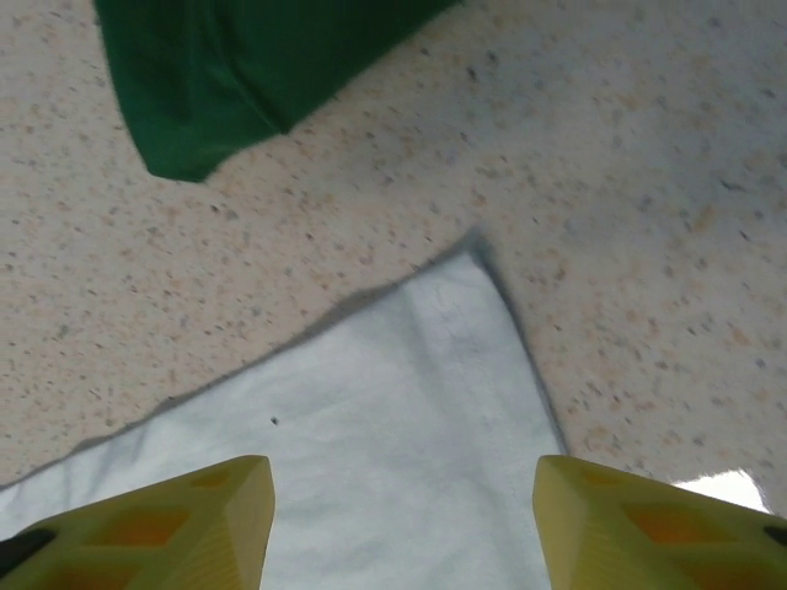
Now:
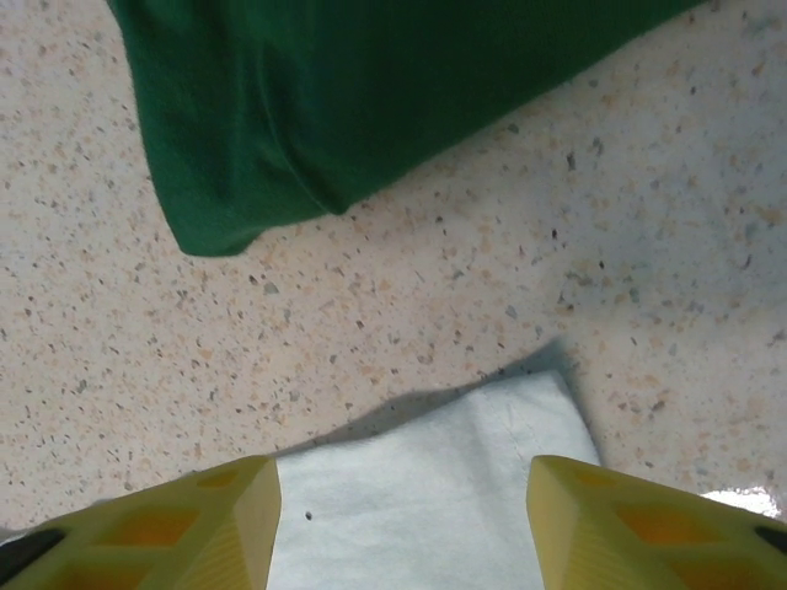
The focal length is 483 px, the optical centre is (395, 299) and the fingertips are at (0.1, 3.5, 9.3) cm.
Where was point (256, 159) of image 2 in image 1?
[207, 79]
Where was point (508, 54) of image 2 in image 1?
out of view
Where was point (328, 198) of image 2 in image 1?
[275, 116]
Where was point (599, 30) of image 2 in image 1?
out of view
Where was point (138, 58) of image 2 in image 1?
[104, 7]
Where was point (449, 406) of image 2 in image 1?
[388, 297]
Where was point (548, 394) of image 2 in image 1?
[469, 273]
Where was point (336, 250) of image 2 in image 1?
[285, 173]
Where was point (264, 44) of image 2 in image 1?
out of view
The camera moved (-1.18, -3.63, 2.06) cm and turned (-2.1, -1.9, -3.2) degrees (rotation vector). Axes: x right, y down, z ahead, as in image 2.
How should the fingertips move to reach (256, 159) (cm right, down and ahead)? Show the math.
Same point in image 1: (207, 79)
Lens distortion: small
Without the rotation = (207, 79) rotated by (2.1, 1.9, 3.2) degrees = (235, 50)
Parallax in y = 50 - 159 = -109 px
Pixels from centre = 50 - 299 = -249 px
Depth = (focal length * move down - pixels from centre * move ahead) / parallax = (483 * (-3.63) - (-249) * 2.06) / (-109) = (-1753.29 - (-512.94)) / (-109) = -1240.35 / (-109) = 11.4 cm
Right of the camera = (x - centre x) * depth / focal length = (256 - 395) * 11.4 / 483 = -3.3 cm
Down from the camera = (y - centre y) * depth / focal length = (159 - 299) * 11.4 / 483 = -3.3 cm
Offset = (right, down, depth) - fingertips = (-3.3, -3.3, 11.4) - (0.1, 3.5, 9.3) = (-3.4, -6.8, 2.1) cm
Between the fingers? no
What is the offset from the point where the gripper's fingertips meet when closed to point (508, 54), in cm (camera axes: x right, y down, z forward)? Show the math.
Same point in image 1: out of view, so can't triangulate
Estimated depth ≈ 9.8 cm
Right of the camera = (x - centre x) * depth / focal length = (508 - 395) * 9.8 / 483 = 2.3 cm
Down from the camera = (y - centre y) * depth / focal length = (54 - 299) * 9.8 / 483 = -5.0 cm
Offset = (right, down, depth) - fingertips = (2.3, -5.0, 9.8) - (0.1, 3.5, 9.3) = (2.2, -8.5, 0.5) cm
Between the fingers? no
